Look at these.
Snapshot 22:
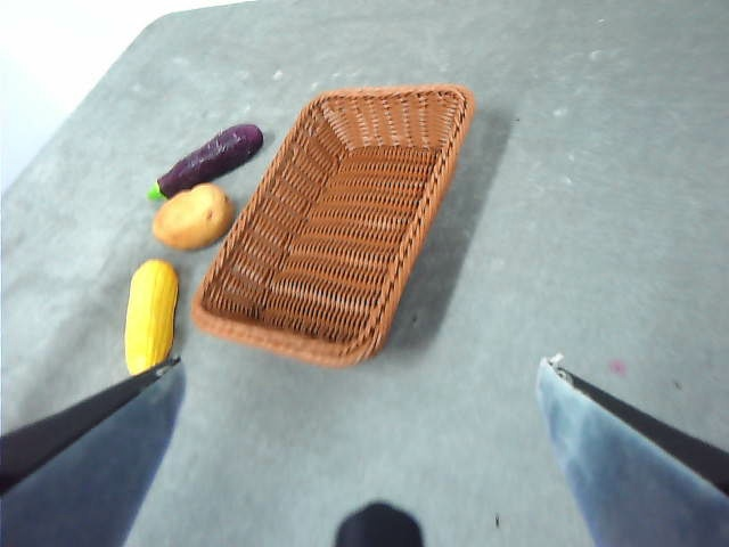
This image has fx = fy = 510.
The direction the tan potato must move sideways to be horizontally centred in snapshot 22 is right.
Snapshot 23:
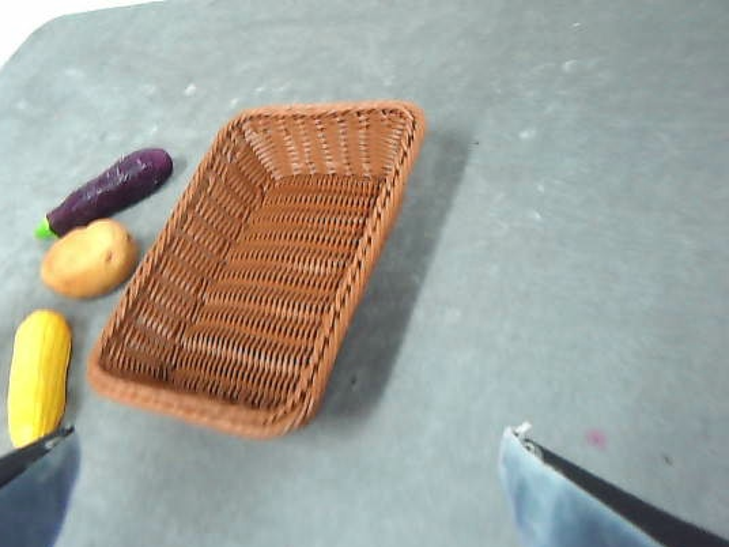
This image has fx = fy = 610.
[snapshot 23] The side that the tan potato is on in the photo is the left.
